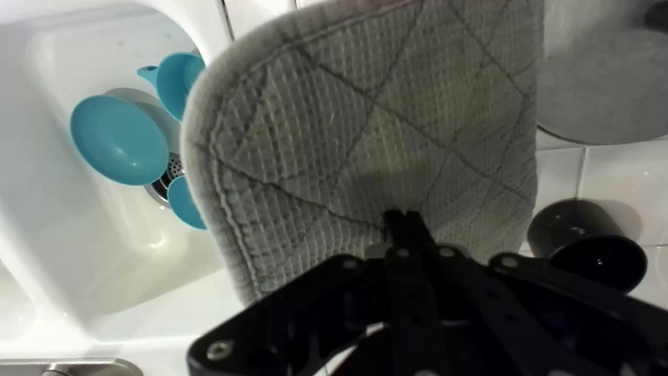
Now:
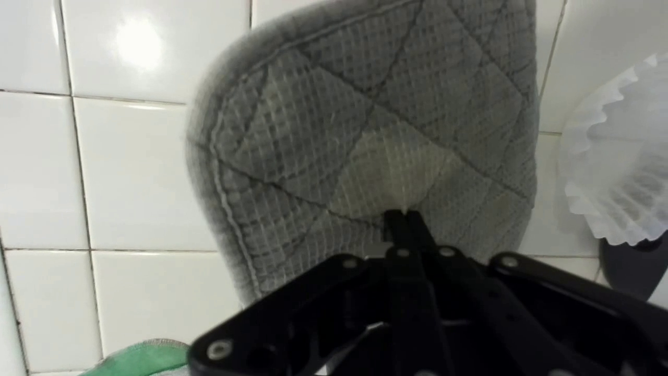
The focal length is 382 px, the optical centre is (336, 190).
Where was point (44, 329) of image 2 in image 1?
hidden
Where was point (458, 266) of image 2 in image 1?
on the gripper
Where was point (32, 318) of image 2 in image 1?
hidden
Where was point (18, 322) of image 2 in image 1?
hidden
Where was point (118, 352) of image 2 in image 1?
hidden
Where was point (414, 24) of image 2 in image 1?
moved
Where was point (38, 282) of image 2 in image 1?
hidden
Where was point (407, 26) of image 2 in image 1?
moved
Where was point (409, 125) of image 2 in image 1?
moved
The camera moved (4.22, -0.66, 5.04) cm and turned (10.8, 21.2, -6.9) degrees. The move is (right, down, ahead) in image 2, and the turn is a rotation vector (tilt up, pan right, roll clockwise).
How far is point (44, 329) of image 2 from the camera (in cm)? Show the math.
Match in image 1: hidden, so can't triangulate
Depth by eye ≈ 30.0 cm
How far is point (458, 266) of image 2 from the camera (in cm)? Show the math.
Match in image 1: it moves with the camera, so can't triangulate
Depth by eye ≈ 11.8 cm
